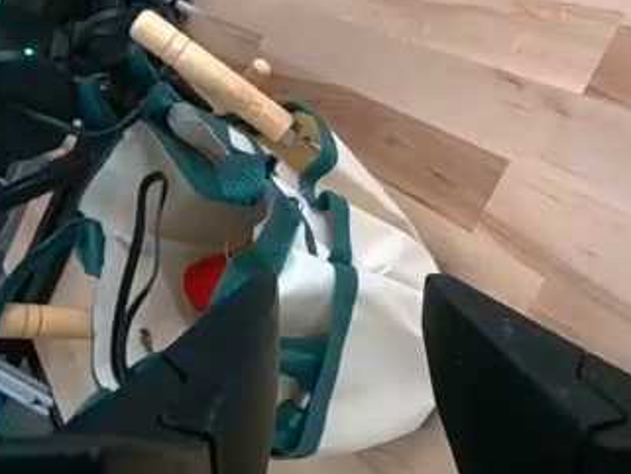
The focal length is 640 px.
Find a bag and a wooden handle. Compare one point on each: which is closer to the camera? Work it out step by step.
Bag: at (282, 225), depth ≈ 24.7 cm
Wooden handle: at (230, 91), depth ≈ 32.0 cm
Depths: 24.7 < 32.0
Closer: bag
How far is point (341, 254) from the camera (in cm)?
25.8
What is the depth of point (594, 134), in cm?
30.4
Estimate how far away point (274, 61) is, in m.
0.525
